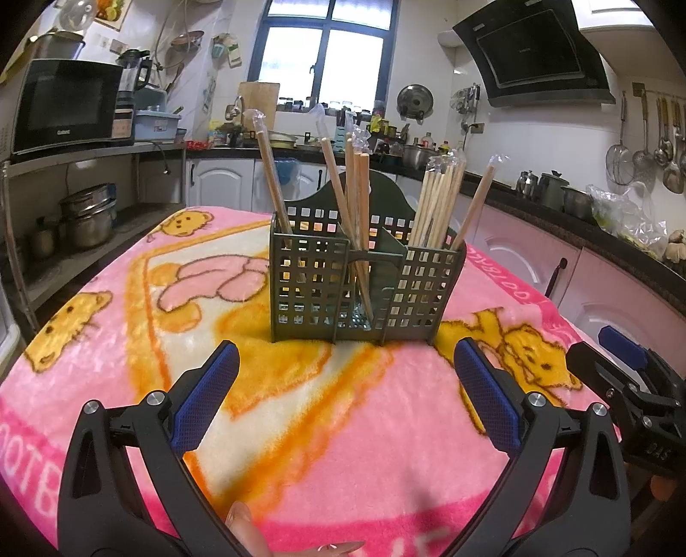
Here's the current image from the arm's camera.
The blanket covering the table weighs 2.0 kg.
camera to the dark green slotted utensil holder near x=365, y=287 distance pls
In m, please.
0.25
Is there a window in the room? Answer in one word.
Yes
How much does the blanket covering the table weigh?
The blanket weighs 2.0 kg.
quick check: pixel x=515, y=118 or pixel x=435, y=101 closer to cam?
pixel x=515, y=118
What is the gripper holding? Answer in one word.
Nothing
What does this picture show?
A gripper is open in front of a green slotted holder with chopsticks in it, on a pink patterned blanket in a kitchen.
